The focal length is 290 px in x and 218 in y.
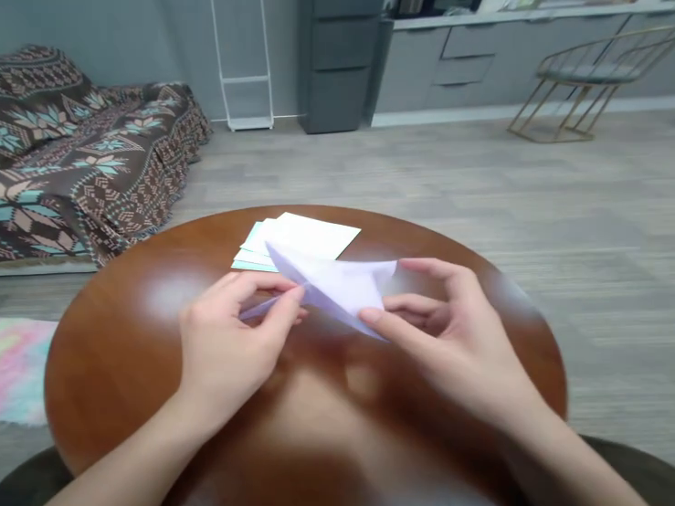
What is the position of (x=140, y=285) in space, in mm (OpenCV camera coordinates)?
(-278, 59, 360)

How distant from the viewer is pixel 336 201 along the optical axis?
6.613 ft

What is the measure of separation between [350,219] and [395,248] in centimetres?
12.1

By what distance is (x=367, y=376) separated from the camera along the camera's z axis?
0.345m

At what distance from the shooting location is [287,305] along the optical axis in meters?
0.198

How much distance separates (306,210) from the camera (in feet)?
1.888

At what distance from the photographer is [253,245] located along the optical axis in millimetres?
459

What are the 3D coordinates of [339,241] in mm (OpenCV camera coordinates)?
(2, -23, 487)

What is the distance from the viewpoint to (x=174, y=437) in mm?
139

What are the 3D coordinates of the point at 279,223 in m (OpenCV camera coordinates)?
(-0.103, -0.071, 0.521)

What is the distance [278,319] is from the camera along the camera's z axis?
18.7 centimetres

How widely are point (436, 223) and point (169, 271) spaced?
1964 mm

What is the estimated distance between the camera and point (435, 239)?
1.711 ft

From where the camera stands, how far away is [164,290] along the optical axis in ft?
1.169

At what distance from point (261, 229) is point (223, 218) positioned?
90 millimetres
